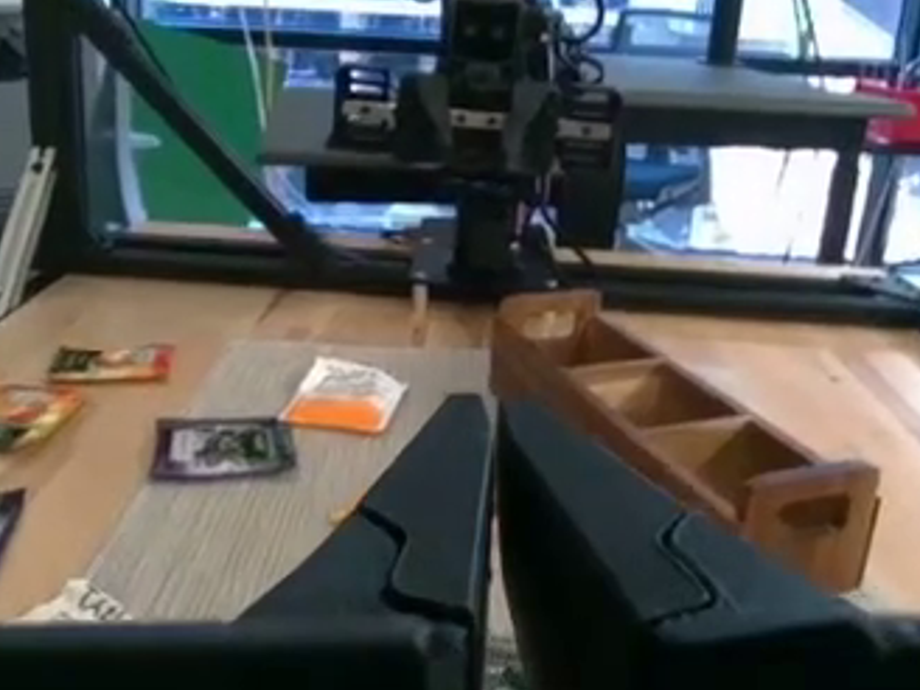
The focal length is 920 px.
**Question:** How much further along its pointing direction must the tool tip go to reach the level of the tray at x=682, y=427 in centimeters? Digits only.
**Answer:** 29.7

**Question:** Which way is the tray at x=682, y=427 from the gripper, left or right?
**Answer:** right

